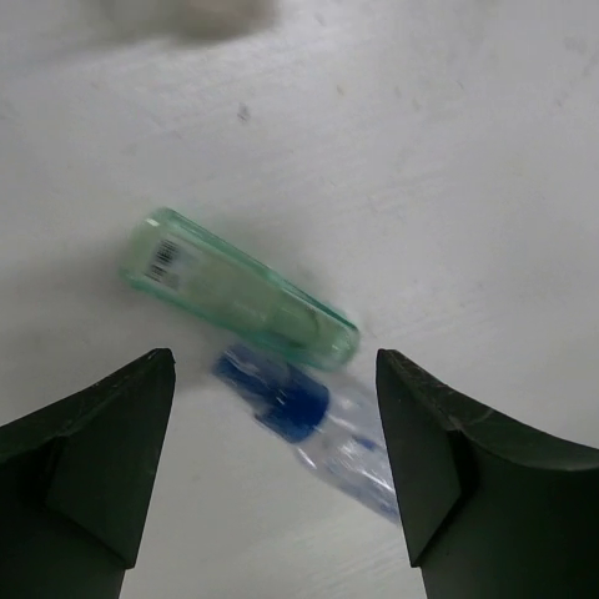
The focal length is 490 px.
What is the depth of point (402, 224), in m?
0.175
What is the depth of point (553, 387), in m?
0.210
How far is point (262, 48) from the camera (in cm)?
15.0
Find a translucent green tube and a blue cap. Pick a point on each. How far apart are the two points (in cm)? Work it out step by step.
Translucent green tube: pixel (175, 261), depth ≈ 16.1 cm
Blue cap: pixel (288, 399), depth ≈ 15.2 cm
Difference in the image plane ≈ 5.8 cm
Depth difference = 16.1 - 15.2 = 0.9 cm
Total distance = sqrt(difference in the image plane^2 + depth difference^2) = sqrt(5.8^2 + 0.9^2) = 5.9 cm
